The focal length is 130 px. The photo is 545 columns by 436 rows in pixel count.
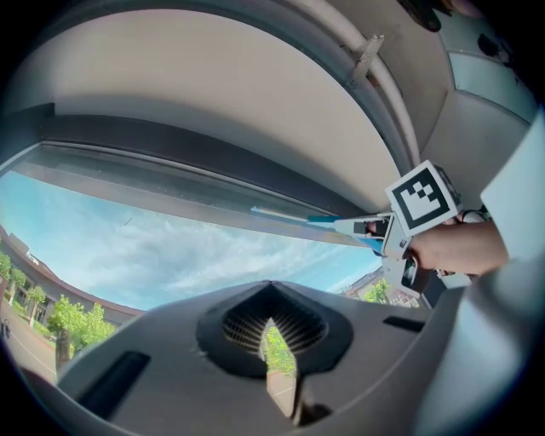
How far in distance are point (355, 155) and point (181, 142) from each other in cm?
52.9

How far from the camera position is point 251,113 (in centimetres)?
24.9

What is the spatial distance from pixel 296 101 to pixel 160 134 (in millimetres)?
330

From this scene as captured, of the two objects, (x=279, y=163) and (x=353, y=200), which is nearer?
(x=279, y=163)

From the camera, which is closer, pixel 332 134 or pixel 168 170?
pixel 168 170

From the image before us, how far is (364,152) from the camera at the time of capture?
379 millimetres

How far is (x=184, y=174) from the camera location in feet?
0.848

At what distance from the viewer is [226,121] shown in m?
0.248

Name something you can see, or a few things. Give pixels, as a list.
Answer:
- squeegee [285,216]

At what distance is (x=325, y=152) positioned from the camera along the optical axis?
357mm

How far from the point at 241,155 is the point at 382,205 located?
2.773ft

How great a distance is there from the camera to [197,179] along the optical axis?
276 millimetres

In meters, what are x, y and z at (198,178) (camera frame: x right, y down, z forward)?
(-0.168, -0.098, 0.276)

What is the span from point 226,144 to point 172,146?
0.417 ft

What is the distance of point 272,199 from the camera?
0.373 meters

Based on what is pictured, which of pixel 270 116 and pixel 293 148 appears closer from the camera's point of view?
pixel 270 116

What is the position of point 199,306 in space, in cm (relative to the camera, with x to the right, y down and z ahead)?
(-4.1, 5.2, 6.2)

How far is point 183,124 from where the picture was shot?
225mm
